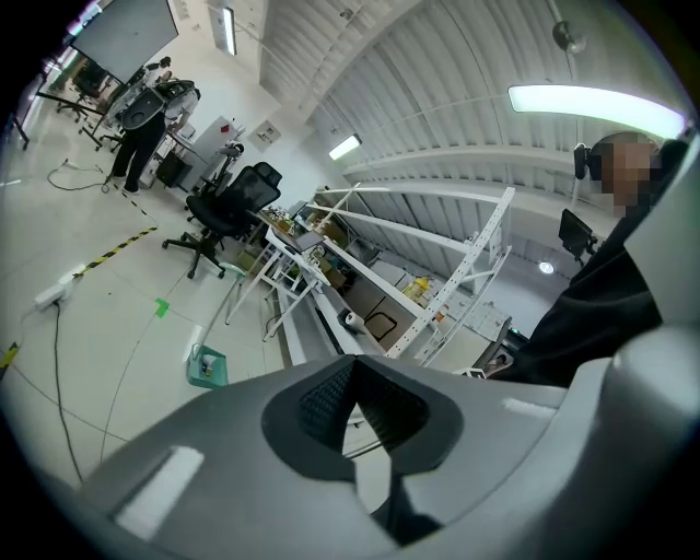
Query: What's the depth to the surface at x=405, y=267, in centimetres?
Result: Approximately 324.5 centimetres.
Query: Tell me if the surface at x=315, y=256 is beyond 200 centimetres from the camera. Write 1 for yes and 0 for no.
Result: 0
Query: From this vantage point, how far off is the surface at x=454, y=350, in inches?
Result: 71.6 inches from the camera.
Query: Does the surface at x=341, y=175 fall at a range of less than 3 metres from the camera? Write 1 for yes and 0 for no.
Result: 0
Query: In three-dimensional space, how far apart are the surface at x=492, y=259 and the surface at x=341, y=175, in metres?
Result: Straight line: 4.363 metres.
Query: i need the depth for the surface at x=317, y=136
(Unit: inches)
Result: Roughly 134.9 inches.
